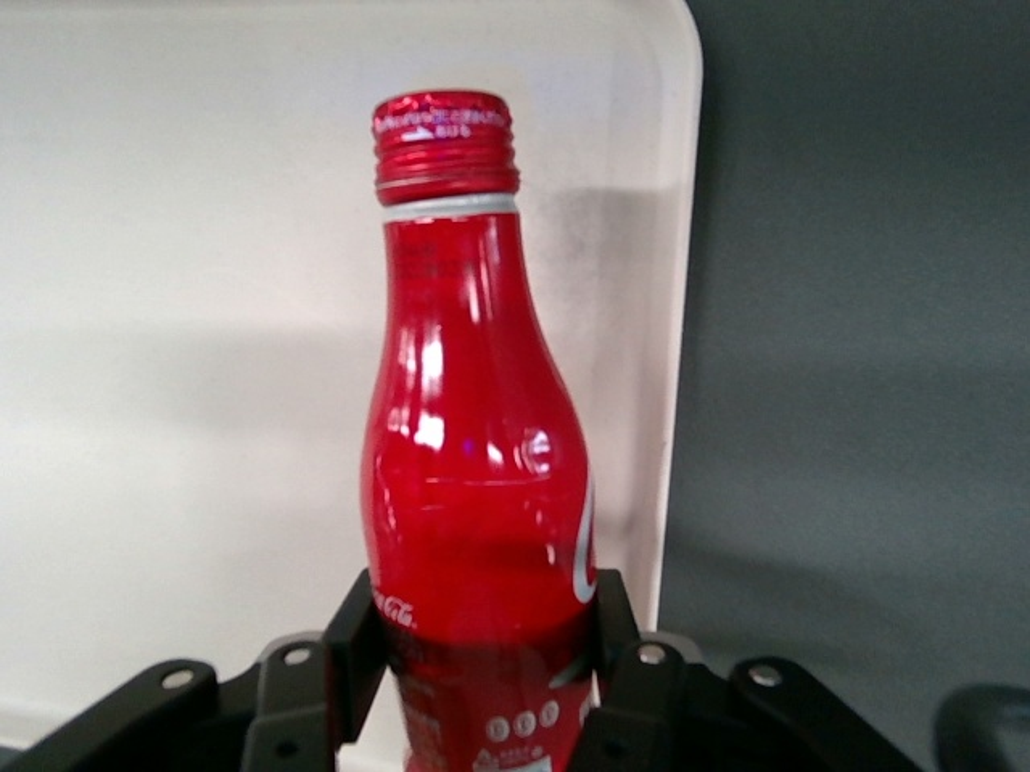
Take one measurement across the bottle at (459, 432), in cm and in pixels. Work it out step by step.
Actual size ≈ 4.1 cm
Endpoints: (366, 436), (580, 428)
Size in pixels = √((580 − 366)² + (436 − 428)²) = 214 px
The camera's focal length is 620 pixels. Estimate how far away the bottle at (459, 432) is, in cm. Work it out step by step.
Distance = focal length × actual size / size in pixels = 620 × 4.1 / 214 = 11.9 cm
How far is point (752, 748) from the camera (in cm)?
9.3
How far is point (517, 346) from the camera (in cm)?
11.2
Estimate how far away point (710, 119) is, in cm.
18.3
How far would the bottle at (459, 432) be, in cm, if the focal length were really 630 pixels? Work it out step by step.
Distance = focal length × actual size / size in pixels = 630 × 4.1 / 214 = 12.1 cm
